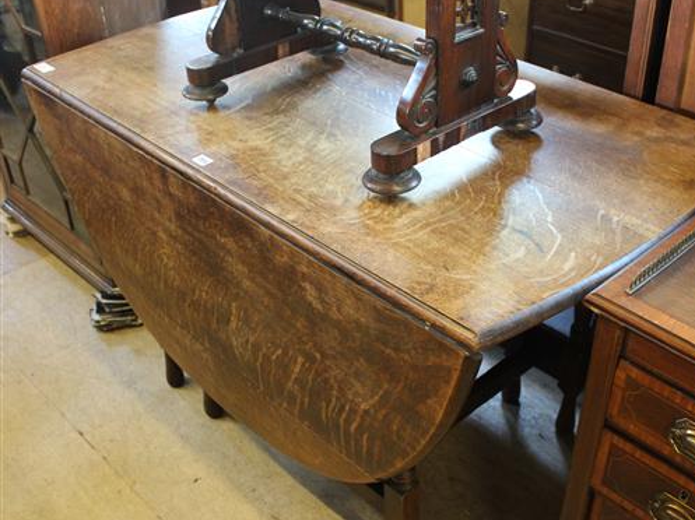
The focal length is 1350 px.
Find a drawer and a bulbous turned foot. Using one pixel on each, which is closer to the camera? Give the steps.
Drawer: at (582, 9), depth ≈ 371.1 cm
Bulbous turned foot: at (392, 182), depth ≈ 252.6 cm
Depths: 252.6 < 371.1
Answer: bulbous turned foot
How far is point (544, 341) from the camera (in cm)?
301.4
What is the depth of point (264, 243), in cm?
252.3
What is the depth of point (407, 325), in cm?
231.2
